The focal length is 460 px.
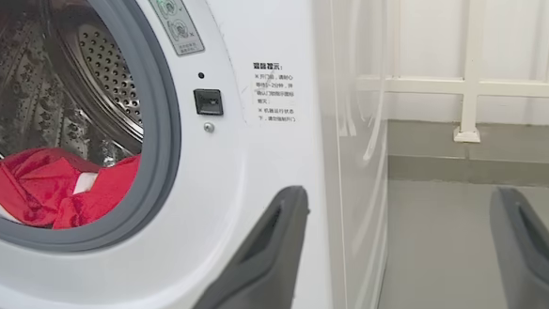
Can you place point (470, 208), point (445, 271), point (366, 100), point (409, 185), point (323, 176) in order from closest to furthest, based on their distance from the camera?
point (323, 176) < point (366, 100) < point (445, 271) < point (470, 208) < point (409, 185)

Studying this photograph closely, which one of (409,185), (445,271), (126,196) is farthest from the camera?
(409,185)

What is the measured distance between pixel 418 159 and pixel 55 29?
80.5 centimetres

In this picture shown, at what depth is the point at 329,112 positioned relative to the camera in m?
0.376

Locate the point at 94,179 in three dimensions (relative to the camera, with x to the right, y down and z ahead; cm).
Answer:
(-18.9, 2.7, 55.2)

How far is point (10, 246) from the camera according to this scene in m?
0.541

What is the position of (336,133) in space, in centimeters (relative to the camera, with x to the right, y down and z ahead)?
(5.2, -1.8, 39.8)

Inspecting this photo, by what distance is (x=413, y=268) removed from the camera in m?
0.856

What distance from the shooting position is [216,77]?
0.381 meters

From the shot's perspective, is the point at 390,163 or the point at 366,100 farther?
the point at 390,163

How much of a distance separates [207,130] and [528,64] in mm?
1122

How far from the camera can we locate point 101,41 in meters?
0.829

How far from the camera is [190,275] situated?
0.470m

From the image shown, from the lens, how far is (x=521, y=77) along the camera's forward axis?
1209 mm

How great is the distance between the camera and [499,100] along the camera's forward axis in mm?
1266

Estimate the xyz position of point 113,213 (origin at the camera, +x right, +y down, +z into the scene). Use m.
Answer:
(-0.146, 0.055, 0.473)

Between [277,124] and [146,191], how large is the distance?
155mm

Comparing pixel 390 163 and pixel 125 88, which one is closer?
pixel 125 88

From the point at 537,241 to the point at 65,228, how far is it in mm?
495

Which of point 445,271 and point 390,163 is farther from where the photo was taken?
point 390,163

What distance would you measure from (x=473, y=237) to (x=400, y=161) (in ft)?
1.030

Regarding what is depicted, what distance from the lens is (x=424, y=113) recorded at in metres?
1.328

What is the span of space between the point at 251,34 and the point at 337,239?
199 mm
